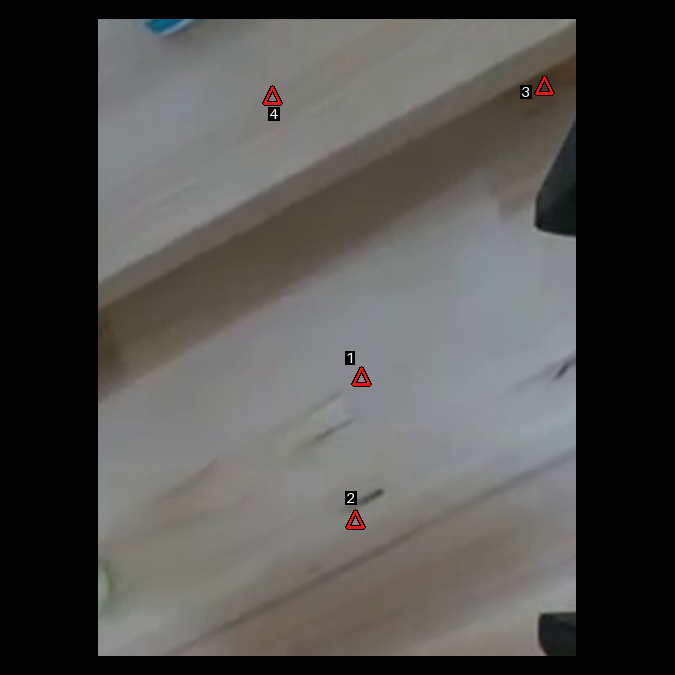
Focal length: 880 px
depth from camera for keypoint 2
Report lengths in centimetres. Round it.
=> 28
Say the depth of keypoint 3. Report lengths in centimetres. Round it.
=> 29
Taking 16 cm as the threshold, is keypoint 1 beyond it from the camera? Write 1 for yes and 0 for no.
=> 1
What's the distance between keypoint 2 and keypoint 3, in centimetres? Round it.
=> 15
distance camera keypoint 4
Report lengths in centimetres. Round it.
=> 28
